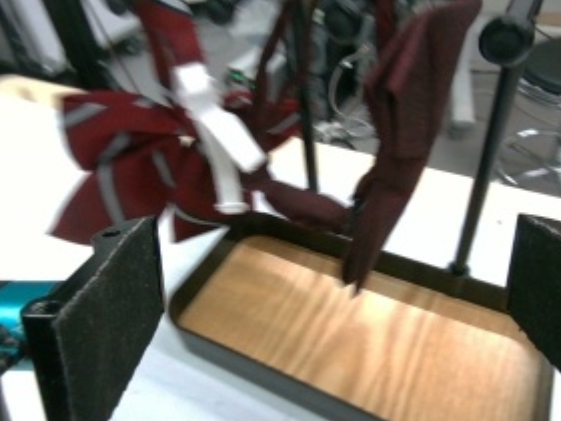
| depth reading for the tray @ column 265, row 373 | 21.8 centimeters |
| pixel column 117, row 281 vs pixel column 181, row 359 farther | pixel column 181, row 359 |
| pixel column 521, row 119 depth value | 149.3 centimeters |
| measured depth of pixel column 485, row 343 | 23.3 centimeters |
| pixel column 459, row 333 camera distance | 23.9 centimeters |
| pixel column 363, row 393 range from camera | 22.0 centimeters |
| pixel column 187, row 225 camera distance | 25.6 centimeters |
